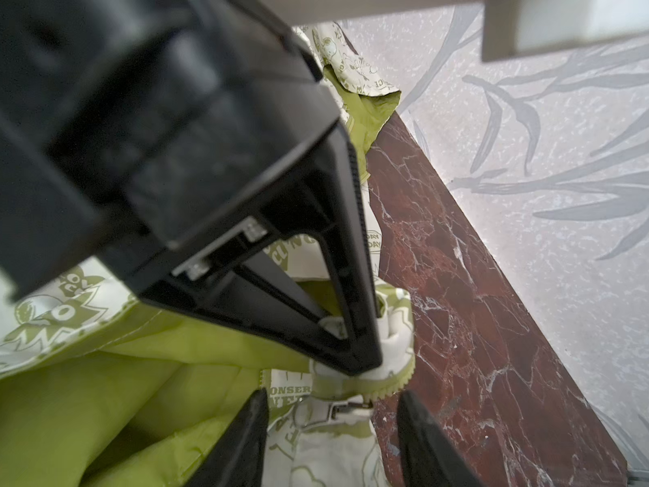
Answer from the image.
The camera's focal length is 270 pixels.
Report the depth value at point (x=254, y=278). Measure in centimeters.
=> approximately 9.8 centimeters
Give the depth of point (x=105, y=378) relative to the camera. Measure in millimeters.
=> approximately 151 millimeters
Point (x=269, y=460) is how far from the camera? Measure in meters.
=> approximately 0.182 meters
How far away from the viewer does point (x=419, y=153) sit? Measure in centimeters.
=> approximately 57.1 centimeters
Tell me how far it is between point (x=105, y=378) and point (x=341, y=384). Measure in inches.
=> approximately 5.3 inches
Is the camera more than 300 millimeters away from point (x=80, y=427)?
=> no
